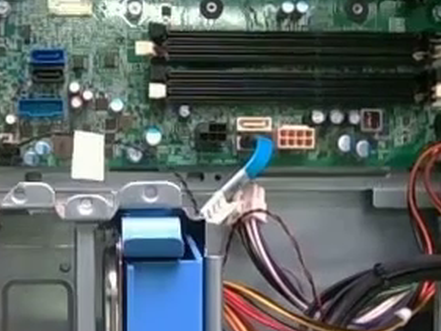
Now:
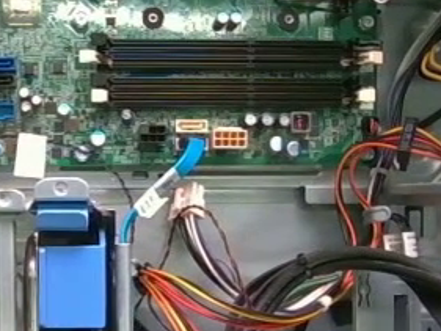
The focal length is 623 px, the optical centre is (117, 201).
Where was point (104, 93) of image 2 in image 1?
[162, 88]
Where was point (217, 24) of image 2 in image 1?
[281, 14]
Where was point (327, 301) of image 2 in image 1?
[406, 315]
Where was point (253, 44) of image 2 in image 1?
[319, 36]
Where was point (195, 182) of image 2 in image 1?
[256, 185]
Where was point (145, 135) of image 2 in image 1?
[204, 134]
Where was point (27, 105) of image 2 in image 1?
[77, 101]
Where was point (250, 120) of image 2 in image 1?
[317, 117]
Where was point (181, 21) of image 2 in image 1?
[241, 10]
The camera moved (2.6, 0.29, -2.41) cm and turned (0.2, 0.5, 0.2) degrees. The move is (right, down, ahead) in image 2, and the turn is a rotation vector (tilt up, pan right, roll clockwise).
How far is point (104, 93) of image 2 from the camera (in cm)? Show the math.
Match in image 1: (162, 88)
Lens distortion: small
Corrected for the turn = (162, 88) rotated by (-0.2, -0.5, -0.2) degrees = (156, 90)
Parallax in x = 156 - 104 = 52 px
Pixels from centre = 156 - 117 = 39 px
Depth = (focal length × move right - pixels from centre × move ahead) / parallax = (623 × 2.6 - 39 × (-2.41)) / 52 = (1619.8 - (-93.99)) / 52 = 1713.79 / 52 = 33.0 cm
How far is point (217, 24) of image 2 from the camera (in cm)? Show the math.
Match in image 1: (281, 14)
Lens distortion: small
Corrected for the turn = (281, 14) rotated by (-0.2, -0.5, -0.2) degrees = (274, 16)
Parallax in x = 274 - 217 = 57 px
Pixels from centre = 274 - 117 = 157 px
Depth = (focal length × move right - pixels from centre × move ahead) / parallax = (623 × 2.6 - 157 × (-2.41)) / 57 = (1619.8 - (-378.37)) / 57 = 1998.17 / 57 = 35.1 cm
